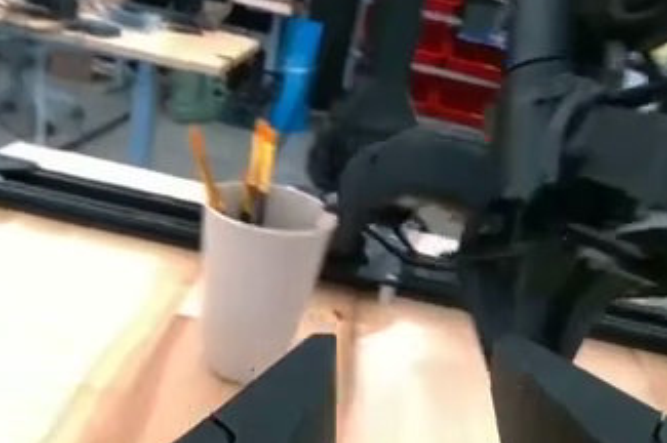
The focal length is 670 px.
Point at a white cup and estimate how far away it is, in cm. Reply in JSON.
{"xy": [263, 257], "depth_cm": 40.6}
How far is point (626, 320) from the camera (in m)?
0.657
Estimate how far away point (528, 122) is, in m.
0.281
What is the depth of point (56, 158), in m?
0.758
